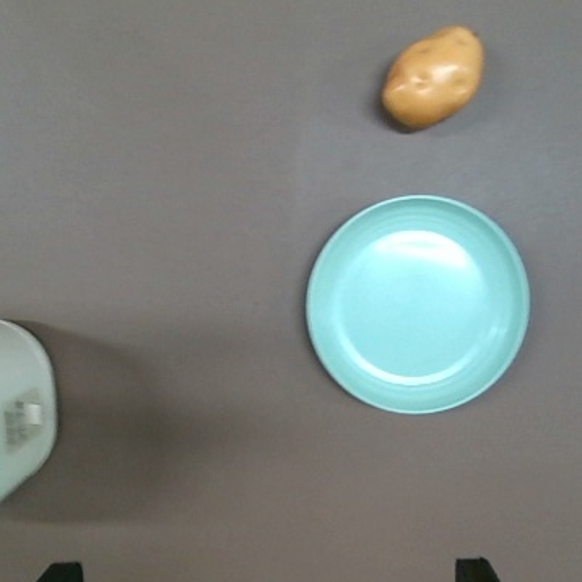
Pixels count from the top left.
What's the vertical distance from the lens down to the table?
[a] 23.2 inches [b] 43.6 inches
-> [a]
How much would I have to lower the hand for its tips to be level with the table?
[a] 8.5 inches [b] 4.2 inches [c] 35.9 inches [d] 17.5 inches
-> [d]
